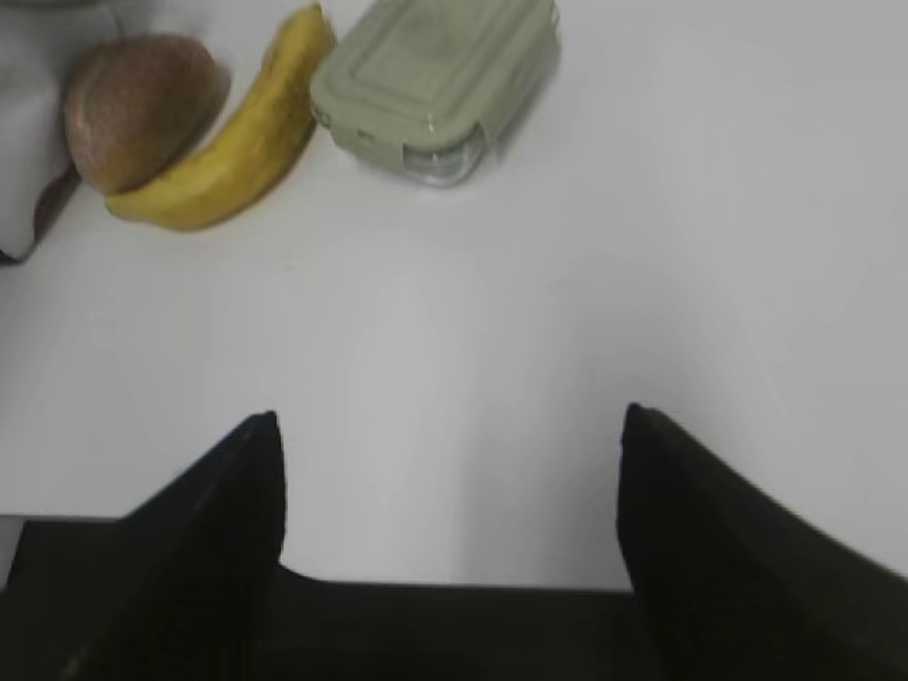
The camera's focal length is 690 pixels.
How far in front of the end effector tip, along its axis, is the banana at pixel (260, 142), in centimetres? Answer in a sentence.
Projected onto the approach axis, the distance from the fingertips to the banana at pixel (260, 142) comes to 30.5 centimetres.
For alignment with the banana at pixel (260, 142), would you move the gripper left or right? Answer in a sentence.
To line up with the banana at pixel (260, 142), the gripper must shift left.
